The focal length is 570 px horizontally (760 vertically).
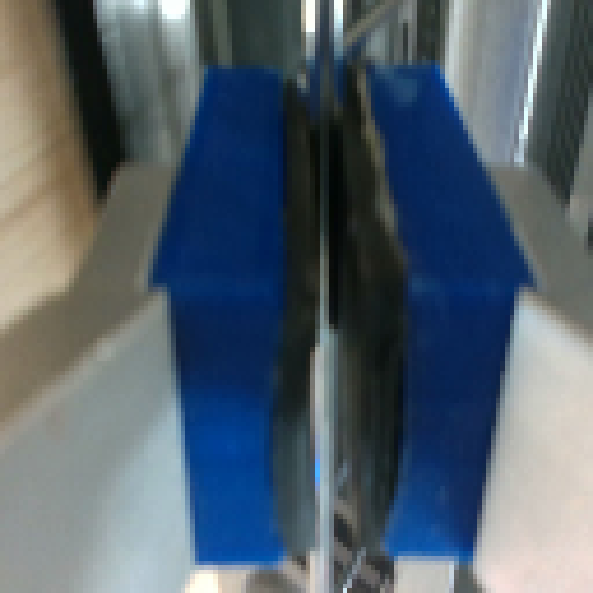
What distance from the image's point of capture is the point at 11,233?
14.7cm

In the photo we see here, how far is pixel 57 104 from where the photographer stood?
148 mm

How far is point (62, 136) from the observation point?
0.15 m

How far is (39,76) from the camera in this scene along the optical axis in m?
0.14

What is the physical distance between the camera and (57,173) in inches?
6.04

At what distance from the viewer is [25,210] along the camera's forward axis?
0.15 m

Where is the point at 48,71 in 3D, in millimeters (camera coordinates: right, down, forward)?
(-62, -41, 143)

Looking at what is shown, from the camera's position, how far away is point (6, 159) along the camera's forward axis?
0.14m

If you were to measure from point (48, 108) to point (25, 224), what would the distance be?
0.02 m

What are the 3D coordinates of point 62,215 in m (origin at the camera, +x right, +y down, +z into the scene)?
(-0.065, -0.016, 0.158)

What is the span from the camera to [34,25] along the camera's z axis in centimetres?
13.7

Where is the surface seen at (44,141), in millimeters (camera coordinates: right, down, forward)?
(-64, -29, 147)

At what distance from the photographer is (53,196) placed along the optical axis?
154mm
